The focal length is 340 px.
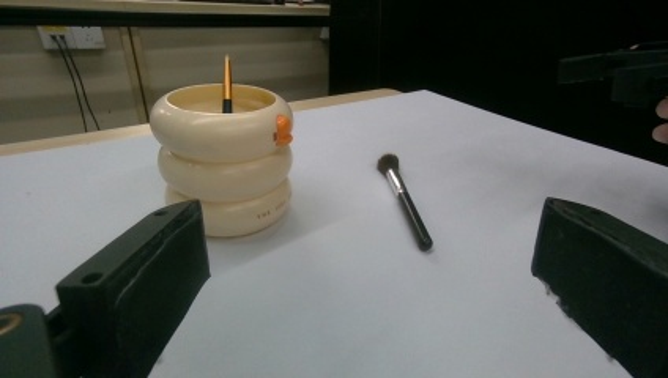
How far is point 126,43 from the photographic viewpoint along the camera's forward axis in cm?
127.1

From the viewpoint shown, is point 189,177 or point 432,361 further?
point 189,177

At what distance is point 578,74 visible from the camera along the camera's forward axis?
0.332 meters

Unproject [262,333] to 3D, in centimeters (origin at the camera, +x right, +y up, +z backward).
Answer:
(-4.2, -8.4, -20.0)

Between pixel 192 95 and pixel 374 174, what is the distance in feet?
0.654

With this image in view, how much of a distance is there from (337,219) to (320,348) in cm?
12.6

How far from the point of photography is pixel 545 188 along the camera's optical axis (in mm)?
383

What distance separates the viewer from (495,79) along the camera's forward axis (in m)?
1.097

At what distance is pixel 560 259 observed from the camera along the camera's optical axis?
0.072 m

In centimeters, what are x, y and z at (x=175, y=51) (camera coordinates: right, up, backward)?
(-65.5, 57.0, -140.2)

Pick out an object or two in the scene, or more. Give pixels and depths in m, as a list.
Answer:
- cup (222, 158): 0.229 m
- makeup brush (405, 203): 0.315 m

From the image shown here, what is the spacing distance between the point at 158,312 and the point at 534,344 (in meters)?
0.221

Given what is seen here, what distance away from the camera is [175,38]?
138.4 centimetres

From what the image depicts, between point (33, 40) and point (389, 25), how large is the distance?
1.280 m

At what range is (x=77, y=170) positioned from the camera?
336 millimetres

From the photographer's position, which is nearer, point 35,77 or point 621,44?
point 621,44

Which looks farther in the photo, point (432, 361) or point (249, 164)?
point (249, 164)

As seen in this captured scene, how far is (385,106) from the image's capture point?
0.604m
